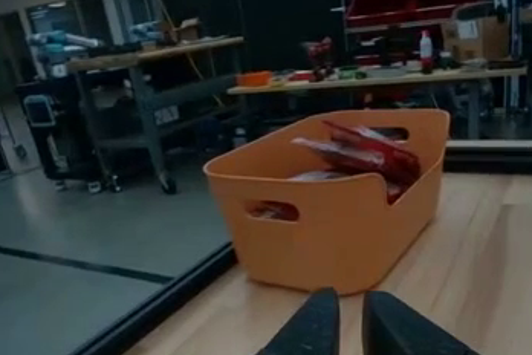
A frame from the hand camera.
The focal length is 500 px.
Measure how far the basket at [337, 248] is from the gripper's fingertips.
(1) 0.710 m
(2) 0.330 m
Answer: (2) 0.330 m
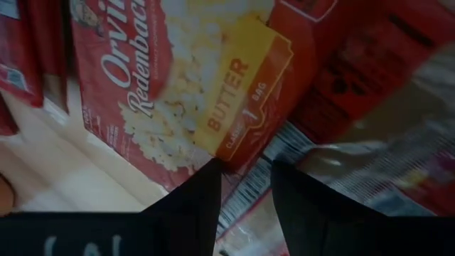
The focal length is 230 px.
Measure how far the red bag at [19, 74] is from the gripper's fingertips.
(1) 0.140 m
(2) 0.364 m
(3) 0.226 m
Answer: (1) 0.140 m
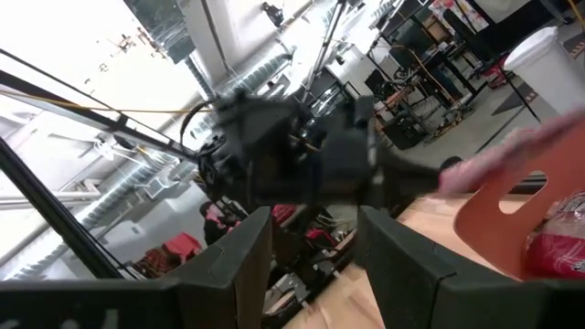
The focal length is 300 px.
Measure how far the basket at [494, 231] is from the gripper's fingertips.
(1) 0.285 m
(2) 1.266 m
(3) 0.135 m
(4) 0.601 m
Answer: (1) 0.285 m
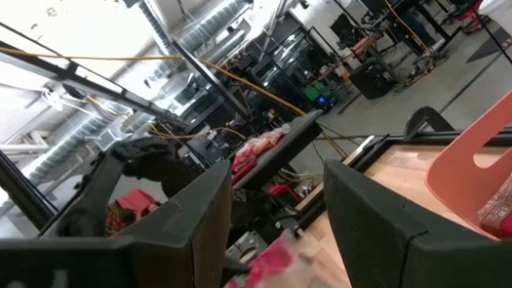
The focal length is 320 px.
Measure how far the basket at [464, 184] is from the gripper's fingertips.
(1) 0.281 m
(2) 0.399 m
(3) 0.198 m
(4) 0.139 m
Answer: (1) 0.281 m
